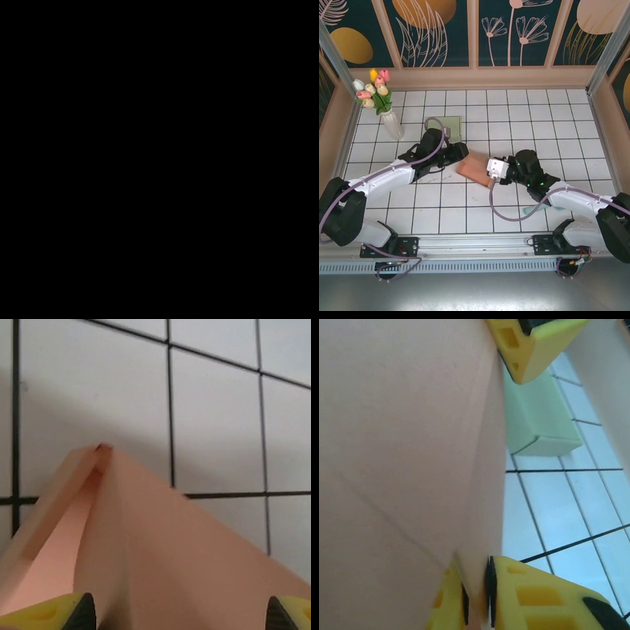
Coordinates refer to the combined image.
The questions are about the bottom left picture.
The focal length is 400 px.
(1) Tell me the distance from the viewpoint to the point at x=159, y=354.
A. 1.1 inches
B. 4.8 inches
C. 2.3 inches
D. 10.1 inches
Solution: D.
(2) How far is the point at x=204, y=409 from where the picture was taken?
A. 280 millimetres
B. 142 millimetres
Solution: A.
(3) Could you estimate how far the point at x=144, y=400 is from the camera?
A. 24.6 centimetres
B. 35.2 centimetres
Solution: A.
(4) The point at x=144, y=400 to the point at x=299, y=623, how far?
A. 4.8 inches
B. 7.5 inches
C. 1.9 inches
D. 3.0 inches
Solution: B.
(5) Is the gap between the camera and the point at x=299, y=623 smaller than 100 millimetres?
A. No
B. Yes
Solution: B.
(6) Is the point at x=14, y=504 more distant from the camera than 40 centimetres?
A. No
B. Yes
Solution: A.
